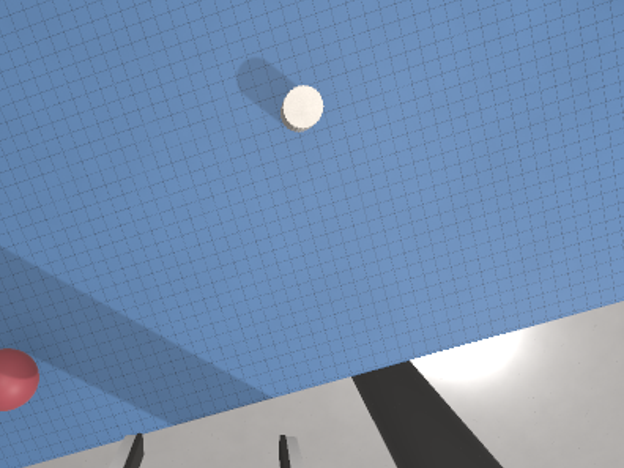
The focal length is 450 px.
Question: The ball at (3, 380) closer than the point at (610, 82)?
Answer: Yes

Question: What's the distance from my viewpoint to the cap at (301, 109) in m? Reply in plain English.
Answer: Along the camera's viewing axis, the cap at (301, 109) is 0.281 m out.

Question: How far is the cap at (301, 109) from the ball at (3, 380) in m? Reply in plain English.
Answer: Going straight from the cap at (301, 109) to the ball at (3, 380) covers 0.255 m.

